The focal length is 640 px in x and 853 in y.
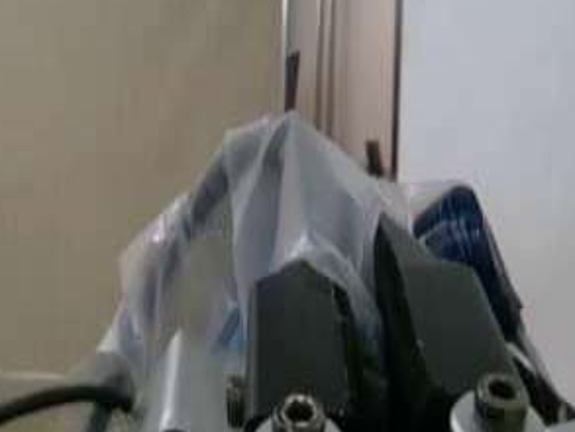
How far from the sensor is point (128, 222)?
2062mm

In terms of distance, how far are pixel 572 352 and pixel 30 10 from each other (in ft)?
6.022

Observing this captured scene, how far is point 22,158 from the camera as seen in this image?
199.8 centimetres

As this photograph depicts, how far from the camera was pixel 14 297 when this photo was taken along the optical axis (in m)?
2.010

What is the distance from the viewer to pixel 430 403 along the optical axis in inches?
3.74

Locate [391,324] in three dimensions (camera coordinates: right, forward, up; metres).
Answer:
(0.019, 0.116, -0.015)

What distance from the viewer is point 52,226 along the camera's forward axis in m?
2.027

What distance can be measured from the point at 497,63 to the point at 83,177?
1584 mm

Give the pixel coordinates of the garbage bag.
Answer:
[244, 197]

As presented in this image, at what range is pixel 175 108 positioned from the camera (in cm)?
210.1

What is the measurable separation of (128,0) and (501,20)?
156.2 cm

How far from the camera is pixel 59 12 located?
79.14 inches

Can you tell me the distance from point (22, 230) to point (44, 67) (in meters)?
0.391

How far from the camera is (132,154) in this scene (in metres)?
2.075

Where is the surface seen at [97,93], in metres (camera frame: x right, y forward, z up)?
(-0.611, 2.044, 0.293)
